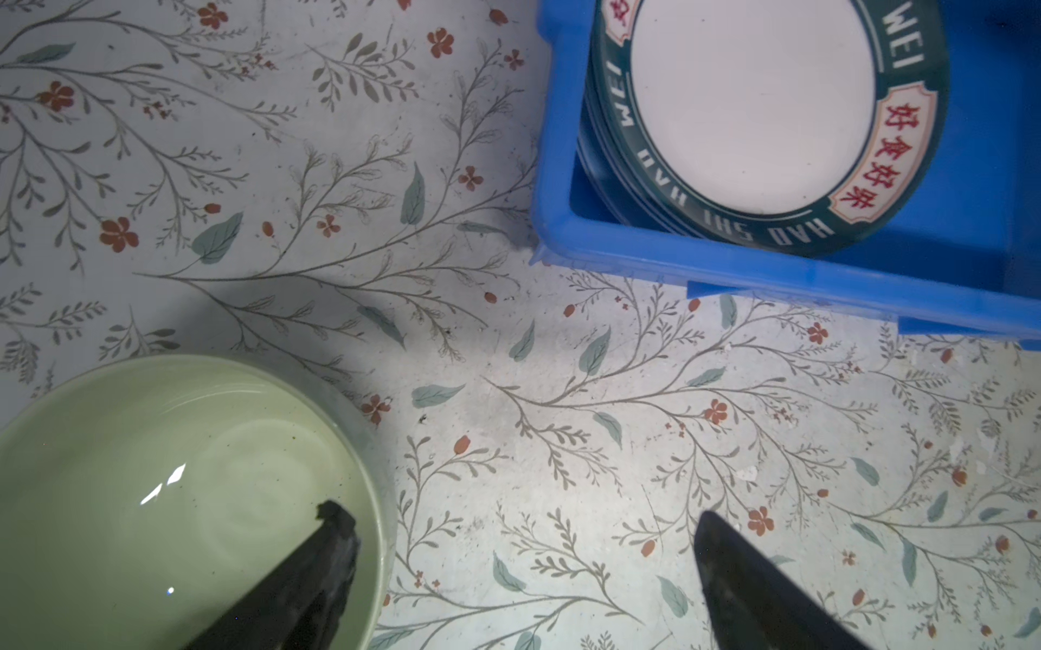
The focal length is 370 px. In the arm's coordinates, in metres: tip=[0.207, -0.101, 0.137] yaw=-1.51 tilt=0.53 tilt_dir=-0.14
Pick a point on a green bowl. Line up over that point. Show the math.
Green bowl: pixel (171, 468)
Where the gripper would land: (493, 425)
Gap right in the image ≈ -0.176 m
Gap up in the image ≈ -0.016 m
Image right, in the arm's axes = (cos(yaw), sin(yaw)) = (cos(-1.51), sin(-1.51)) = (0.061, -0.998)
Image up, in the arm's axes = (-sin(yaw), cos(yaw)) = (0.998, 0.061)
Move = gap right × image right + gap up × image up = -0.176 × (0.061, -0.998) + (-0.016) × (0.998, 0.061) = (-0.027, 0.175) m
Target = tip + move = (0.207, -0.101) + (-0.027, 0.175) = (0.180, 0.074) m
Distance to move = √((-0.027)² + 0.175²) = 0.177 m
Already lined up (within 0.02 m)? 0.177 ≥ 0.02, so no
